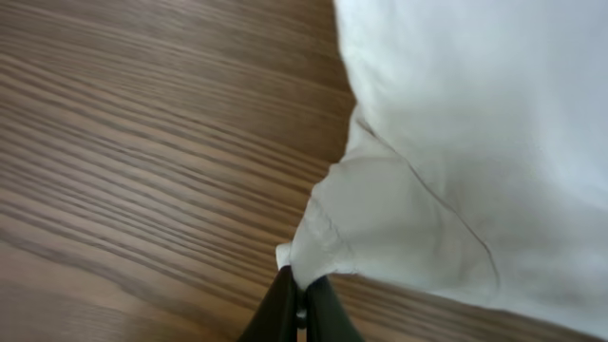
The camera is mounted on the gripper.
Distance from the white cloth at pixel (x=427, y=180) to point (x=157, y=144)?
6.1 inches

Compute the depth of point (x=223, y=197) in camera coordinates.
7.2 inches

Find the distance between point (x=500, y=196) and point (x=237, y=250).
6.2 inches

